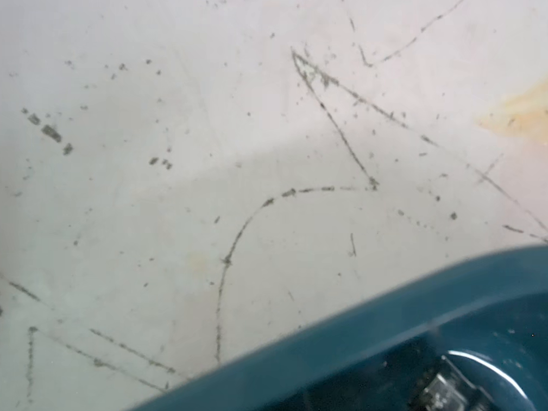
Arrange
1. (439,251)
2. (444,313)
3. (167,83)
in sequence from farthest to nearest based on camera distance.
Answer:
(167,83) → (439,251) → (444,313)

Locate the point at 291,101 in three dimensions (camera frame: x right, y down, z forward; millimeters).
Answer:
(7, -31, 121)

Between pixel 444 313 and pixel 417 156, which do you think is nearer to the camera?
pixel 444 313

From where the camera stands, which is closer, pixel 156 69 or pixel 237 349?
pixel 237 349

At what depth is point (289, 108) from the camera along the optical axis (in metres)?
0.121

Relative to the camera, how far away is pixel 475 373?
0.289 ft

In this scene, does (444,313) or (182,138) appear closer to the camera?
(444,313)

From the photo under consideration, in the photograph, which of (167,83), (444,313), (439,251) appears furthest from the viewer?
(167,83)

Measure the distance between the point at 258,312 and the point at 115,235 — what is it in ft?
0.154

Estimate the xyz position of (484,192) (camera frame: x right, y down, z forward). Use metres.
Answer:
(0.067, -0.004, 0.107)

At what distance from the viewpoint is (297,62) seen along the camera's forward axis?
0.124 metres

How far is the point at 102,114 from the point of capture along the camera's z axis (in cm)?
12.7

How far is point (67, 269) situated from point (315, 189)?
0.075 m

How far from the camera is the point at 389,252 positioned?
0.107 meters

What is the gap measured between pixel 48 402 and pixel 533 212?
151mm

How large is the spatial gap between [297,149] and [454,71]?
0.058 m

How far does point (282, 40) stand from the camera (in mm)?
127

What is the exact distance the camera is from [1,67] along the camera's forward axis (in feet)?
0.442

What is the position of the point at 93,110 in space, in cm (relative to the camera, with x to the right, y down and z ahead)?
(-5.4, -2.7, 12.8)

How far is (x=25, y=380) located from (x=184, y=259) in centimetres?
5.2

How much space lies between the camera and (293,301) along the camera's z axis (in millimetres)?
107

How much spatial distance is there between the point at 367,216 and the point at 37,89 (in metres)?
0.108

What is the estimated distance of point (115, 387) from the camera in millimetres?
108
